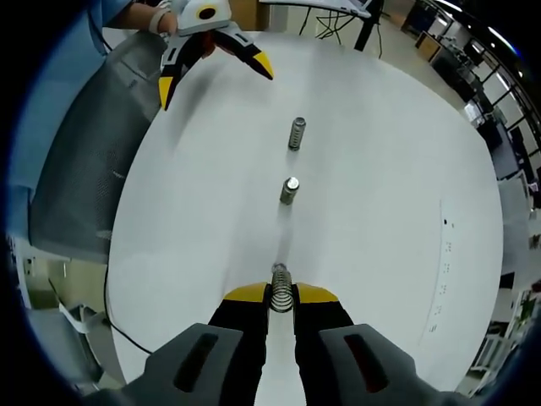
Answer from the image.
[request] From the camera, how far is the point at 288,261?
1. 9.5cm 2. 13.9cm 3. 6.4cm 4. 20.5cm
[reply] 4. 20.5cm
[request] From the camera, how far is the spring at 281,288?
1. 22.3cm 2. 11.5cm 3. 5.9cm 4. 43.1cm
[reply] 2. 11.5cm
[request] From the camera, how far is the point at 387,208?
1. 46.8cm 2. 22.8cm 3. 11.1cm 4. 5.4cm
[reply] 2. 22.8cm
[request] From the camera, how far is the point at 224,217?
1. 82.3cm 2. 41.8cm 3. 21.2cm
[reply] 3. 21.2cm
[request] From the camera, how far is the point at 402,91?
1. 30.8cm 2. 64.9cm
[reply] 1. 30.8cm
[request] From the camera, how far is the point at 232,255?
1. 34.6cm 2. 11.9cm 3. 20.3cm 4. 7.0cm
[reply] 3. 20.3cm
